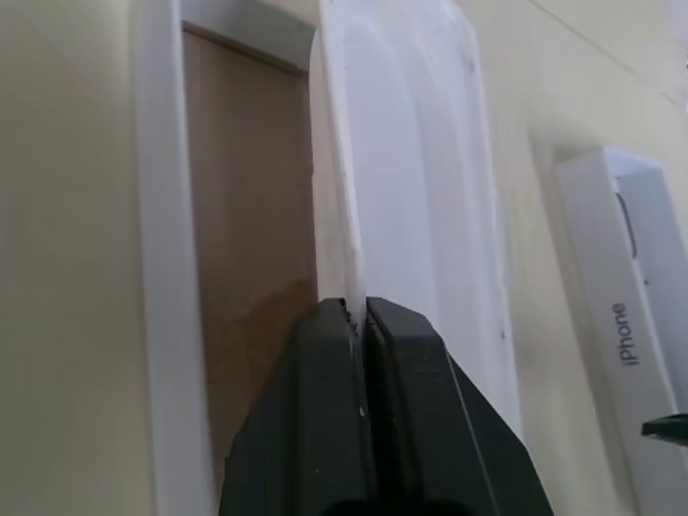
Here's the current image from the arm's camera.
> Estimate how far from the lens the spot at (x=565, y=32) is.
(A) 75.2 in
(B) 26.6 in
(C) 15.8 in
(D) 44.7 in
(C)
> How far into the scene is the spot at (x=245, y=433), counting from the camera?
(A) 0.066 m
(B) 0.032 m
(A)
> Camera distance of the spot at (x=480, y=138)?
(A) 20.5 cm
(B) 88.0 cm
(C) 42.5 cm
(A)
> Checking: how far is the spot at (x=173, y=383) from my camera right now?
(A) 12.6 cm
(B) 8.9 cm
(A)
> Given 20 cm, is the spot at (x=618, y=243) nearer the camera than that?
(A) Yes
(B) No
(B)
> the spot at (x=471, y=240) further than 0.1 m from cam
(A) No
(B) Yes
(B)
